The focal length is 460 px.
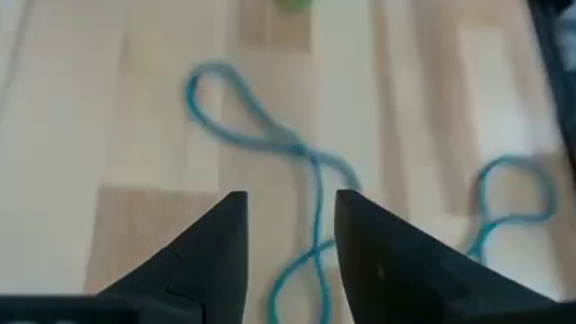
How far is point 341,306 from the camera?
18.9cm

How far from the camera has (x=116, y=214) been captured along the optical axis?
174 millimetres

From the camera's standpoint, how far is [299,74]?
223mm

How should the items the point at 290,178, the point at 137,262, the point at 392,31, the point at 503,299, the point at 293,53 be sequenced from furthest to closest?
the point at 392,31 → the point at 293,53 → the point at 290,178 → the point at 137,262 → the point at 503,299

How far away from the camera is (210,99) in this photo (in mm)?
203

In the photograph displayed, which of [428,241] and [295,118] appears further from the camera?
[295,118]

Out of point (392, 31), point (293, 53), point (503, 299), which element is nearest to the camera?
point (503, 299)

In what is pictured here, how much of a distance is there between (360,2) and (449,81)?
65mm

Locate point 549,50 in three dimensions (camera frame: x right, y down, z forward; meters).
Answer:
(0.159, -0.068, 0.285)

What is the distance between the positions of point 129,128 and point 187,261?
0.131m

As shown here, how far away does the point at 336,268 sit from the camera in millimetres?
194

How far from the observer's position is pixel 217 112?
0.663 feet

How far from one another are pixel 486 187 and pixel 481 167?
1.0 centimetres

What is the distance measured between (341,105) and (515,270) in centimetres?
11.0

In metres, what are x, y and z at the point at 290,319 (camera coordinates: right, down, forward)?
(0.001, 0.060, 0.181)

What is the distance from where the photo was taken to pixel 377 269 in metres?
0.083

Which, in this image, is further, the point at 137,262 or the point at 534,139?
the point at 534,139

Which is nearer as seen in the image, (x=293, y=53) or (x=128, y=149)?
(x=128, y=149)

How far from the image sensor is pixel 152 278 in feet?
0.214

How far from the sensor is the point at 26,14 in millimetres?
191

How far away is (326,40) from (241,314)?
0.576 feet

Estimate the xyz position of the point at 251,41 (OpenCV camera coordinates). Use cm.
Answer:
(-1.8, -5.9, 22.1)

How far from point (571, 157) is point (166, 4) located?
22.6 cm
